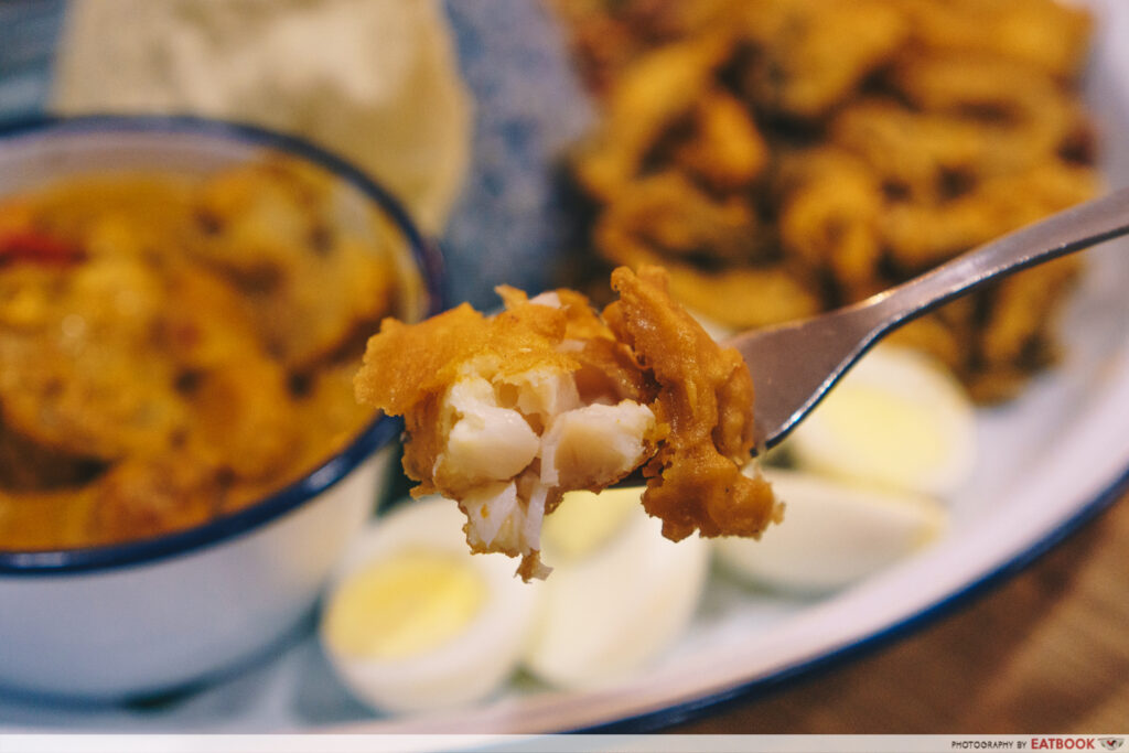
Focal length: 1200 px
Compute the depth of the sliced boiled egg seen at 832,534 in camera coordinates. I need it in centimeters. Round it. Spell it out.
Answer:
Twenty-five centimetres
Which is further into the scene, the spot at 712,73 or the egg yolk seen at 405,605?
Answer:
The spot at 712,73
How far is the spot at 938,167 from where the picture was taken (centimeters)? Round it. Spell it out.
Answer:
Thirty centimetres
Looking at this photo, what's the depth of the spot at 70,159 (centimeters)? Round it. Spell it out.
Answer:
Twenty-eight centimetres
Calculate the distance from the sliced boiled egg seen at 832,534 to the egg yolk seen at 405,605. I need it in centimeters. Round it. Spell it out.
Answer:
Nine centimetres
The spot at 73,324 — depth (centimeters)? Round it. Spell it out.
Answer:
Twenty-five centimetres
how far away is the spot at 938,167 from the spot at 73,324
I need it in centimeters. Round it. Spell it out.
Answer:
Twenty centimetres
